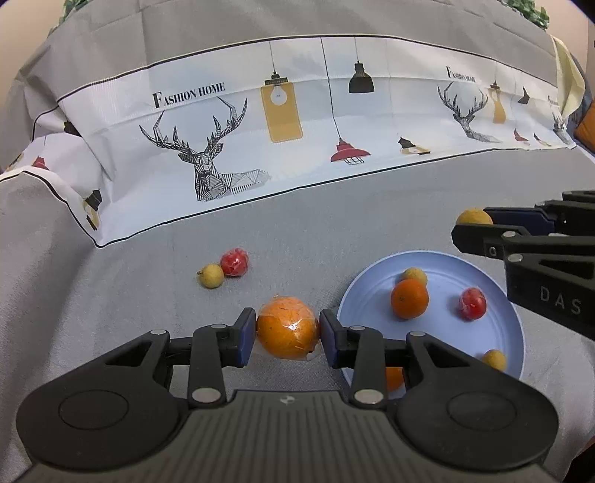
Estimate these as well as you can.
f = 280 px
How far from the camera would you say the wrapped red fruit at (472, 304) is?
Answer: ~23.0 centimetres
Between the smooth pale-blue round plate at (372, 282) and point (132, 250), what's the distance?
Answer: ~31.8 centimetres
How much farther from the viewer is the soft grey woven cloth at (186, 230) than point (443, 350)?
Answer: ~28.9 centimetres
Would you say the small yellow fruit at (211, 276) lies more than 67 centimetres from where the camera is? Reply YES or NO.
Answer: NO
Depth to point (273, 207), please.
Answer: ~39.3 centimetres
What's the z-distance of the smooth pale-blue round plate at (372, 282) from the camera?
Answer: ~27.5 centimetres
